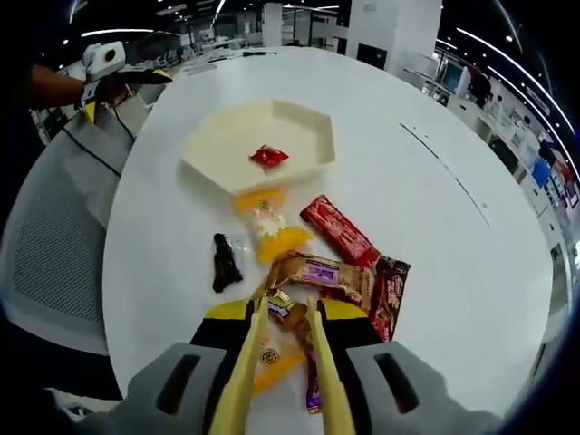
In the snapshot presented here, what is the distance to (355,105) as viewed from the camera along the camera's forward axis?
1.224 feet

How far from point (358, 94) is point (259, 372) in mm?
599

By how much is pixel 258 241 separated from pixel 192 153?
0.524 feet

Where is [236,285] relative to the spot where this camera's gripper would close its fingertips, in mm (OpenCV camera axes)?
(-55, 2, 27)

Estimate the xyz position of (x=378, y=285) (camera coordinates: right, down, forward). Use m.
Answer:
(0.079, 0.059, 0.145)

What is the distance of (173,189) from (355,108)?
39.8 cm

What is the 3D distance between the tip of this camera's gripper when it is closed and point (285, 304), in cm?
2.1

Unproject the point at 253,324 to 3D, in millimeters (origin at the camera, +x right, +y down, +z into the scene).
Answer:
(-16, 49, 78)

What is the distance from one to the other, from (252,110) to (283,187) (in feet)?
0.600

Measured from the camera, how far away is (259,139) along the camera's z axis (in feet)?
0.869

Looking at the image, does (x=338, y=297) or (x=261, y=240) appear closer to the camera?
(x=338, y=297)

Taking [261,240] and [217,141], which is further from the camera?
[217,141]

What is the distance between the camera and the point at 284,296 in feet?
0.469

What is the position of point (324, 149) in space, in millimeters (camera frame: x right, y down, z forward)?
(49, -89, 234)

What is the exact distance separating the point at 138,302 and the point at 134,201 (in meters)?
0.142

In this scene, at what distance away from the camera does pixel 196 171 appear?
0.233 meters

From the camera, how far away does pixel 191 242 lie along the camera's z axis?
0.577 feet

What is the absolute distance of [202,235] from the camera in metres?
0.181

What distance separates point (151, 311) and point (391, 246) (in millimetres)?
250

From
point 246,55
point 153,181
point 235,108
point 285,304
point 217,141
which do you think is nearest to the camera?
point 285,304

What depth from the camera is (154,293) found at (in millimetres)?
143

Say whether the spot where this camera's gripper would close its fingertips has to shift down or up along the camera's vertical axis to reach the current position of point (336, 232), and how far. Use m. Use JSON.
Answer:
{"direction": "up", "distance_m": 0.042}

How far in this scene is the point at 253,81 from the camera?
46.3 cm

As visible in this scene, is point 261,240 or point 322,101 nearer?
point 261,240

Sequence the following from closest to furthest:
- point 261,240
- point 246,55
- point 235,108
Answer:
point 261,240 < point 235,108 < point 246,55

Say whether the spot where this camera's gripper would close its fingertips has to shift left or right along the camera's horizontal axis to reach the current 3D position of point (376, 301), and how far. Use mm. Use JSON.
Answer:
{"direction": "right", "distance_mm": 63}

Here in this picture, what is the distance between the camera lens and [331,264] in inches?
5.89
